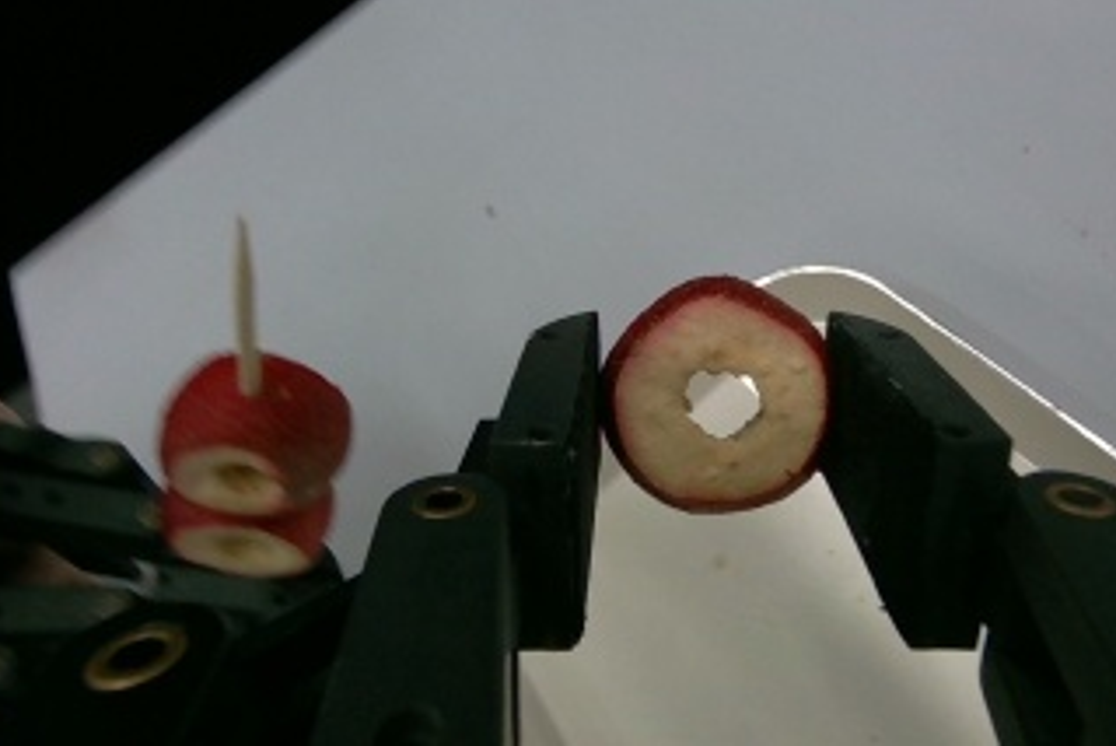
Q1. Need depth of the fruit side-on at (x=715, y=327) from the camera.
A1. about 7.9 centimetres

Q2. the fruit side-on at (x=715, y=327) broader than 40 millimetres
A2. no

